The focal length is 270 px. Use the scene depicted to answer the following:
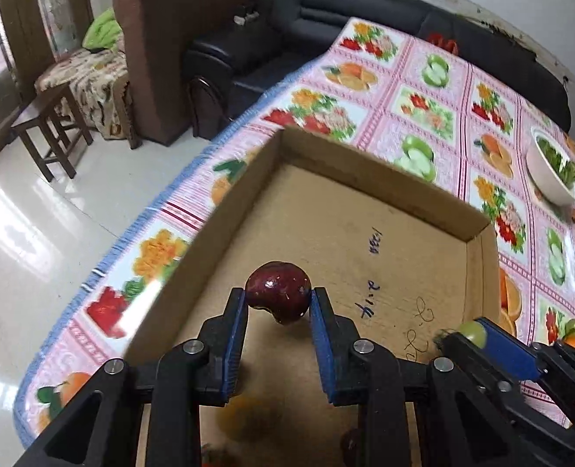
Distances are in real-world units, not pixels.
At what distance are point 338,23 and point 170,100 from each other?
0.94 m

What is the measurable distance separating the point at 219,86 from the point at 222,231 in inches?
44.18

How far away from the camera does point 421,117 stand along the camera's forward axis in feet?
1.01

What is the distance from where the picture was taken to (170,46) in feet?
2.94

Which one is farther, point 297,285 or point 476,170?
point 476,170

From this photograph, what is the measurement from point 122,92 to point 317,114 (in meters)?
1.24

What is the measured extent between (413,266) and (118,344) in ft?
0.72

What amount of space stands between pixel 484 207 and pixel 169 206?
0.32m

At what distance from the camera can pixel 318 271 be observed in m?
0.18

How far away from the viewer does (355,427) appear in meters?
0.13

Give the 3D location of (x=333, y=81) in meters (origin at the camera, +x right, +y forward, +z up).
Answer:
(0.064, 0.318, 0.204)

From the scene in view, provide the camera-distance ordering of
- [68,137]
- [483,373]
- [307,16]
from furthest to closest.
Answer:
[68,137]
[307,16]
[483,373]

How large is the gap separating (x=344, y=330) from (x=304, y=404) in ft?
0.27

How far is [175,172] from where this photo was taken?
1241mm

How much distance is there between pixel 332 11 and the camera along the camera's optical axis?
1.01 metres

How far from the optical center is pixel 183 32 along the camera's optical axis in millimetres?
893

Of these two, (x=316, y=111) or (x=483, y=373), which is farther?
(x=316, y=111)

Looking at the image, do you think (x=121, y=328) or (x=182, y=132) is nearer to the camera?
(x=121, y=328)

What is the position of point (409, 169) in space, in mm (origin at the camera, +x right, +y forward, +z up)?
(128, 255, 66)

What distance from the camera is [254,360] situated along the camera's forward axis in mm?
147

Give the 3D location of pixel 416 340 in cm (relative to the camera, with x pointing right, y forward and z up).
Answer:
(9.0, 16.1, -7.5)

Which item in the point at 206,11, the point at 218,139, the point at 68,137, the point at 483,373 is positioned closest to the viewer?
the point at 483,373

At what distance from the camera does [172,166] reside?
1256 millimetres
